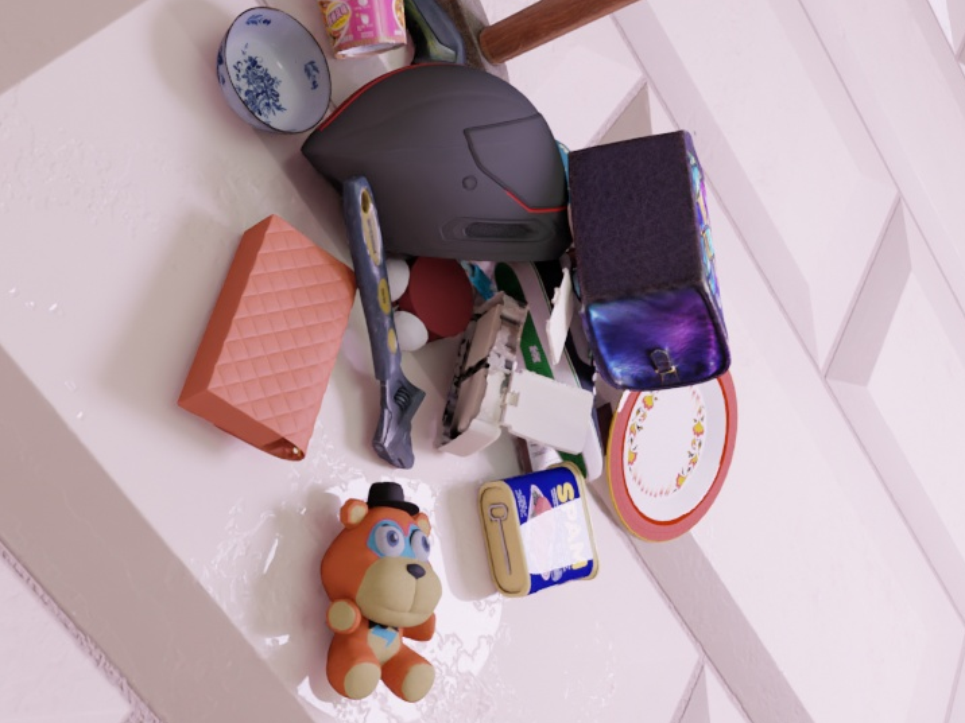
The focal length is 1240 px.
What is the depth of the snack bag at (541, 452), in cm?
128.5
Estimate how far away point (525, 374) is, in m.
1.063
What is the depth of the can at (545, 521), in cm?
118.1
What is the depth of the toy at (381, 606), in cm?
101.6
